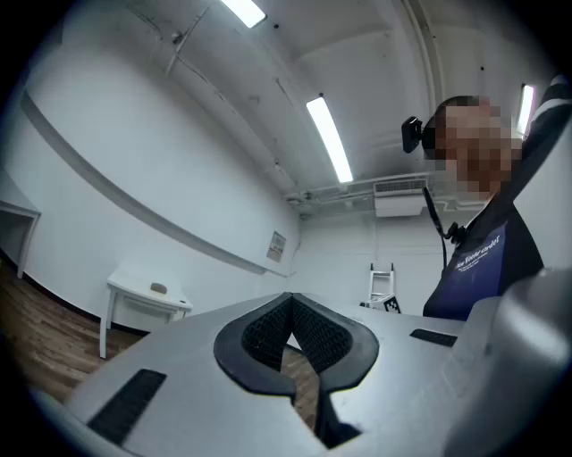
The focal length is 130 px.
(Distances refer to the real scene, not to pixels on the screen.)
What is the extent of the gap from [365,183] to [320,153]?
1.128 m

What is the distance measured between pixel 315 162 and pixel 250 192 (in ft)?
4.494

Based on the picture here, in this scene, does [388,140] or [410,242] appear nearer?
[388,140]

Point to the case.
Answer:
[158, 287]

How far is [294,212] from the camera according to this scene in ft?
11.934

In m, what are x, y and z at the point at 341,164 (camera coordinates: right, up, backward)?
(0.758, 0.924, -1.773)

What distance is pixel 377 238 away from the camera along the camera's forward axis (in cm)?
261.7

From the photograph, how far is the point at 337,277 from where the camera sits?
106.47 inches

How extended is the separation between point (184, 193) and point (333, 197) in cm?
278.6

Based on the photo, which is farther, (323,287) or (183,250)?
(323,287)

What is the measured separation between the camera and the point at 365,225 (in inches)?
115.12

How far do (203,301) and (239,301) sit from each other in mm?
725

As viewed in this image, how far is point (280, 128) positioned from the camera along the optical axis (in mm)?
2008

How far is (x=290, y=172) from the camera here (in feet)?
9.043

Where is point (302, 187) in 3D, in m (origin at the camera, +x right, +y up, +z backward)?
(0.310, 0.950, -3.060)

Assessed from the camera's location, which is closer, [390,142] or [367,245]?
[390,142]

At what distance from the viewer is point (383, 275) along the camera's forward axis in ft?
7.162

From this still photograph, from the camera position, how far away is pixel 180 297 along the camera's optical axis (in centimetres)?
117.5
